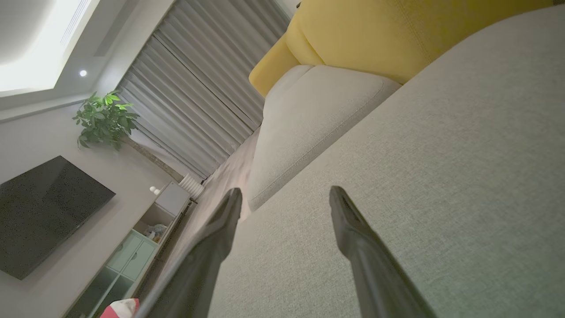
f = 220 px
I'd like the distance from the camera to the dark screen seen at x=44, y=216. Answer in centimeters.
185.5
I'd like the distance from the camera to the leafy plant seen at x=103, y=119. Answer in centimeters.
269.7
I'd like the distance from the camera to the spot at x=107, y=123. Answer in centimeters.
274.5
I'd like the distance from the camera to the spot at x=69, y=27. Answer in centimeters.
224.5
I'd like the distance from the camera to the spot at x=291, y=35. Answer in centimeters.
171.9
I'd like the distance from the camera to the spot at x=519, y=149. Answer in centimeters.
16.4
